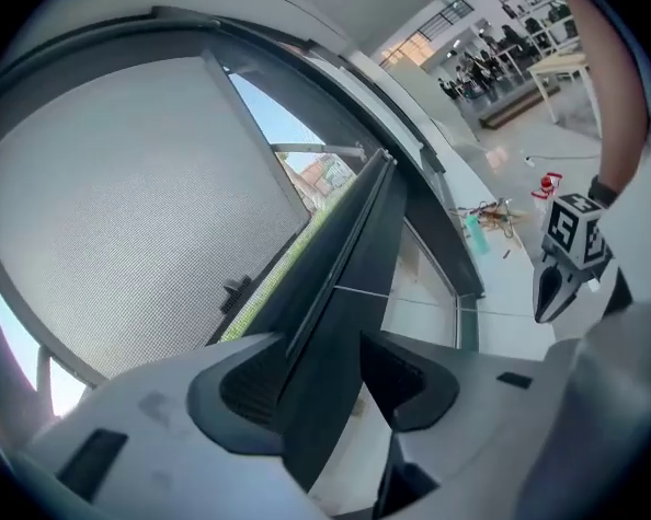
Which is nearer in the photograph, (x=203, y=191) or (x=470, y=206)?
(x=203, y=191)

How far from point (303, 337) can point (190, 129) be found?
567mm

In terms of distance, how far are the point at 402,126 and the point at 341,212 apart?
2.013 metres

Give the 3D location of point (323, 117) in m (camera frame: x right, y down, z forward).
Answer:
(-0.003, -0.383, 0.358)

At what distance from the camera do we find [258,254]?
1.550 feet

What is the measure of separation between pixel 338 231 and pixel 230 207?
0.405 meters

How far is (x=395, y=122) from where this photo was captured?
1306mm

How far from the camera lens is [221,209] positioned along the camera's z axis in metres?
0.391

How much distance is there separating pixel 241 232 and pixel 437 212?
0.588 meters

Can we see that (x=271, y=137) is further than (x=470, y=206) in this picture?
No

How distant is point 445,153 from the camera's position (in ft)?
5.545

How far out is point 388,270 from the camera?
6.83 inches

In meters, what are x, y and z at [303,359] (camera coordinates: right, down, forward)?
(-0.015, 0.068, 0.103)

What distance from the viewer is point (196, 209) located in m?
0.339

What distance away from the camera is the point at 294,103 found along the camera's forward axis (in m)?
0.355

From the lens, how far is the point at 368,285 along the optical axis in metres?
0.147

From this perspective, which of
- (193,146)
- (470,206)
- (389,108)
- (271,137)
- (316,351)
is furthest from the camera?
(389,108)
